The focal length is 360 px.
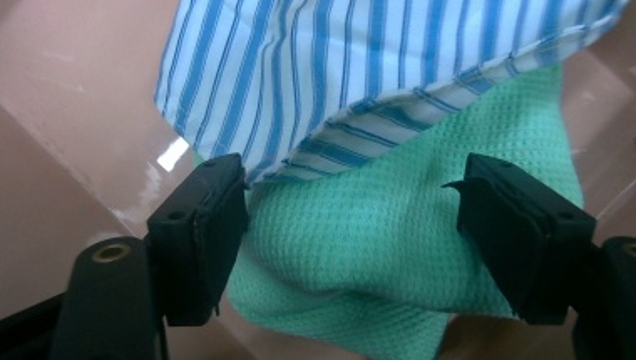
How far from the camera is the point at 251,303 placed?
10.1cm

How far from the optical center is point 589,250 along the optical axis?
6.7cm

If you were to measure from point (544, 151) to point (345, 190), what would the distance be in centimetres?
5.4

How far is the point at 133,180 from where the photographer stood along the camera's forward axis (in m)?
0.153

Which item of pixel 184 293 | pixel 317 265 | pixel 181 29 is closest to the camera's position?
pixel 184 293

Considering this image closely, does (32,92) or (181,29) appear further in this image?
(32,92)

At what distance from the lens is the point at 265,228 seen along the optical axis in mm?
92

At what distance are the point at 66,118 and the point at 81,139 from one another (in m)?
0.011

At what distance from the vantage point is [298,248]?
99 mm

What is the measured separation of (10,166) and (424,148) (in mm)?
145

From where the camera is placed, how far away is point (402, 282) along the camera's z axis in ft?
0.342

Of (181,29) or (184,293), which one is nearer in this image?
(184,293)

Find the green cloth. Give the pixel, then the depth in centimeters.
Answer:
[367,260], 10.1 centimeters

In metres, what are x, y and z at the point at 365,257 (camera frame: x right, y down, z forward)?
(0.013, 0.021, 0.101)

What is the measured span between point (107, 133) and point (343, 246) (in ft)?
0.374

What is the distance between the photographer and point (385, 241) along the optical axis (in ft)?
0.337

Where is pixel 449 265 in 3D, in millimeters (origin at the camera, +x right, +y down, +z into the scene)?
(34, 22, 91)

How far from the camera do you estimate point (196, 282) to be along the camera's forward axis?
0.235ft
